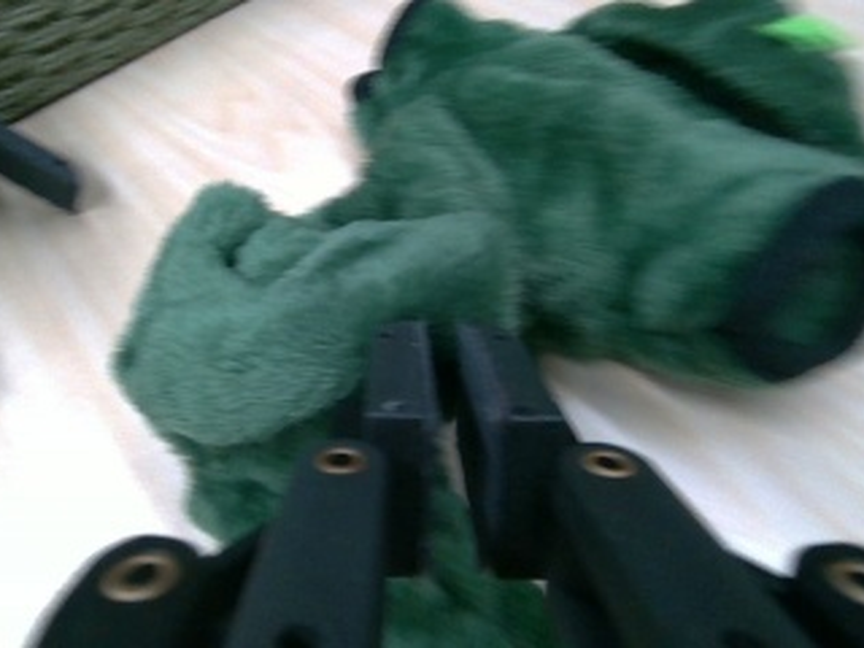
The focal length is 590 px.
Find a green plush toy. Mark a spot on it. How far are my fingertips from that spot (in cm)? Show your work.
Where the fingertips would meet: at (426, 358), depth ≈ 11.2 cm
Green plush toy: at (622, 198), depth ≈ 14.7 cm
Ahead = object depth - fingertip depth = 14.7 - 11.2 = 3.5 cm
Right of the fingertips ≈ 5.2 cm
Down from the fingertips ≈ -3.8 cm
Distance = sqrt(ahead^2 + right^2 + down^2) = sqrt(3.5^2 + 5.2^2 + (-3.8)^2) = 7.3 cm
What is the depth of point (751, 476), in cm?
14.4
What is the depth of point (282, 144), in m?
0.245
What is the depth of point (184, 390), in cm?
11.8
